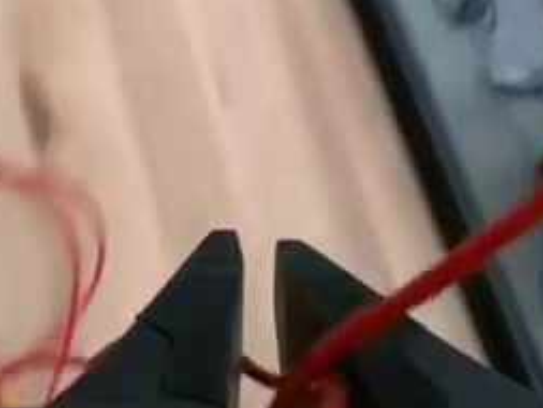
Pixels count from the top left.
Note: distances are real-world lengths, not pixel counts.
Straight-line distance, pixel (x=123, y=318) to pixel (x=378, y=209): 16.6 centimetres.
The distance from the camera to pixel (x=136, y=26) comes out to 28.7 centimetres.
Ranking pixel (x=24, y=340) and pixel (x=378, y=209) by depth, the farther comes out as pixel (x=378, y=209).
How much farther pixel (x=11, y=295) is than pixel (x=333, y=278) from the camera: 11.9 centimetres.
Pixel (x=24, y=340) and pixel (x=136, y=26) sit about 14.2 centimetres from each other.
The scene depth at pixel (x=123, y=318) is 23.5 centimetres.
